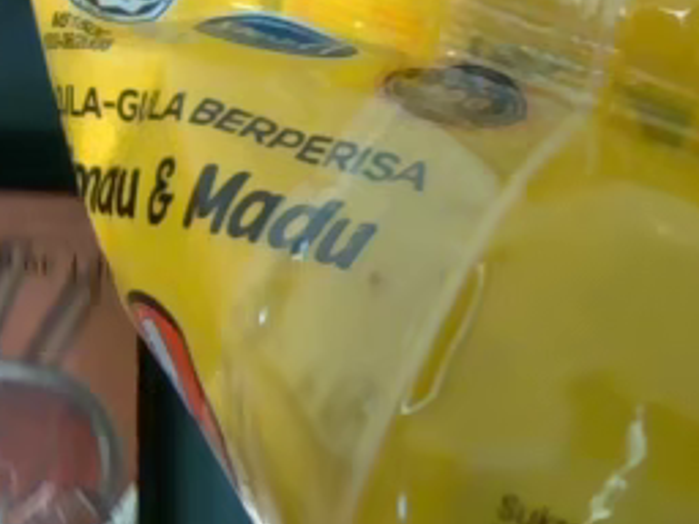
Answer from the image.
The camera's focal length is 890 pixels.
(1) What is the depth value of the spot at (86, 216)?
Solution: 15.1 centimetres
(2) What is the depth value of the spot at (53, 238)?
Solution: 15.0 centimetres
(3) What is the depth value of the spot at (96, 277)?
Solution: 14.9 centimetres
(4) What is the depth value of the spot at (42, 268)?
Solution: 14.9 centimetres
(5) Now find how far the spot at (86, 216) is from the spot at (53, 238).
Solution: 0.6 centimetres
